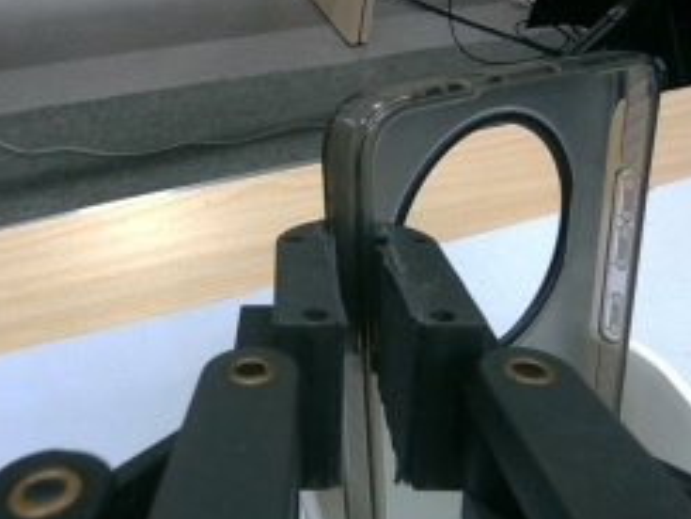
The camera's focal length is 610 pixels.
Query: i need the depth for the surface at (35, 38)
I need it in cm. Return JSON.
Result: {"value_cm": 163.0}
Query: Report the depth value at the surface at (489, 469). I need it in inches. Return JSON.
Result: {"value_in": 2.9}
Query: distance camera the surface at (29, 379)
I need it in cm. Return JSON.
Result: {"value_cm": 24.2}
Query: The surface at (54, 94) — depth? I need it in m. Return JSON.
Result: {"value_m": 1.466}
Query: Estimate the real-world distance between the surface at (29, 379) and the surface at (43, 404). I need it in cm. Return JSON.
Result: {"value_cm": 1.4}
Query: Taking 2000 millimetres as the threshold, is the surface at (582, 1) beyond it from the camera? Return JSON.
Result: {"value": false}
